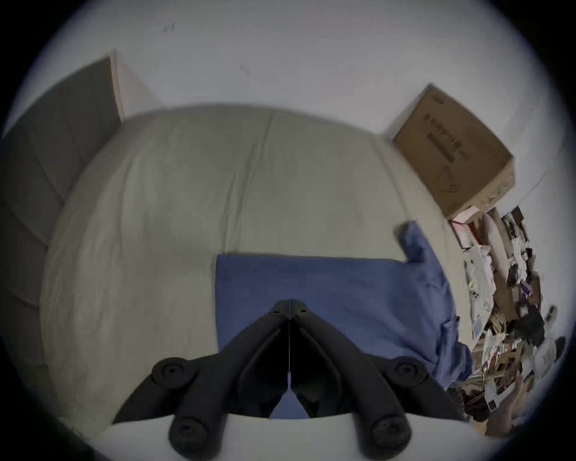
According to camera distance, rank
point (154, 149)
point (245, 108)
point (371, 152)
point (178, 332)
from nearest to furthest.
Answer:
point (178, 332) < point (154, 149) < point (245, 108) < point (371, 152)

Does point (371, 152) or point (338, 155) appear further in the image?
point (371, 152)

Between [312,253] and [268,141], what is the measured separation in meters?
0.351

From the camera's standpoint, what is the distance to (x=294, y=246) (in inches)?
11.97

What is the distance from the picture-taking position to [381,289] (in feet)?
1.001

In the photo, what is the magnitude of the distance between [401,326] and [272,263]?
0.999 ft

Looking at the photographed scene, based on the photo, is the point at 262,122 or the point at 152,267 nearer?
the point at 152,267

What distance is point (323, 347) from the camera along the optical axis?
61 mm

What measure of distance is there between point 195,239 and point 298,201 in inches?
8.58

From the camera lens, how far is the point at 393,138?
84.7 cm

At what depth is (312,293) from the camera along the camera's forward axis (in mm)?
267

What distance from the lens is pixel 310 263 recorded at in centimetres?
29.4

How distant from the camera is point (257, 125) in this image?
19.27 inches

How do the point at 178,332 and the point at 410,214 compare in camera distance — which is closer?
the point at 178,332

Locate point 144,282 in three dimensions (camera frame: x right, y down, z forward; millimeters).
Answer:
(-230, 82, 201)

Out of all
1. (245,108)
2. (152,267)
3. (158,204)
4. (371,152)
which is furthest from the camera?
(371,152)

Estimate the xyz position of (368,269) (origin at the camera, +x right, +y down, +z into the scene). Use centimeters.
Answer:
(16.5, 7.8, 32.1)

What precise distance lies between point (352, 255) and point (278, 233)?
15.3cm

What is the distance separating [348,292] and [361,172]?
15.33 inches

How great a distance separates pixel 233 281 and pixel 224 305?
0.130 feet

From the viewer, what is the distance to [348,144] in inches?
22.90

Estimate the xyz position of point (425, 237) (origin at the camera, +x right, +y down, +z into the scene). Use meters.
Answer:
(0.443, 0.020, 0.434)

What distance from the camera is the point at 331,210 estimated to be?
1.220 ft
